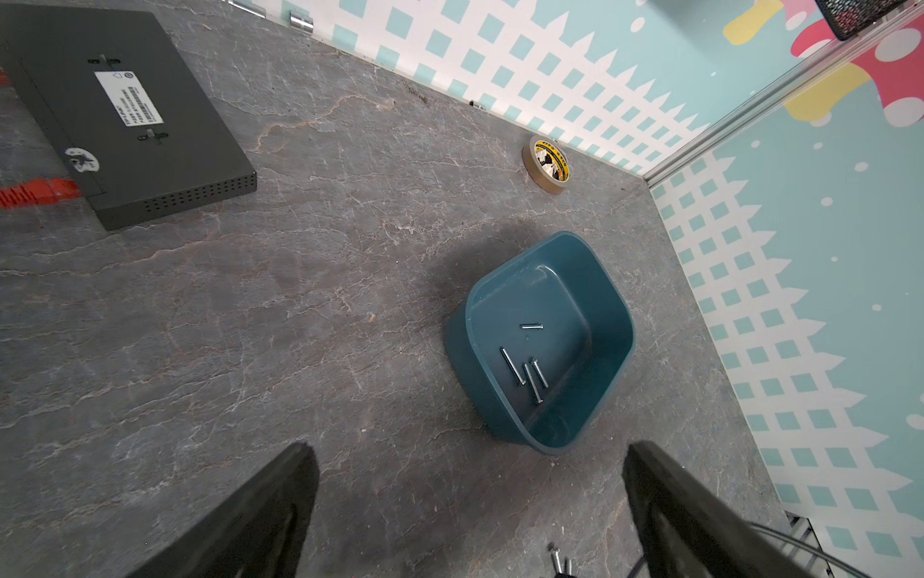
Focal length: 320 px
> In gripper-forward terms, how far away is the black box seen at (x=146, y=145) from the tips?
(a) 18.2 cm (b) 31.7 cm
(a) 18.2 cm
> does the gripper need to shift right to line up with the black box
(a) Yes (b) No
(b) No
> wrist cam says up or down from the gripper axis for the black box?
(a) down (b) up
(b) up
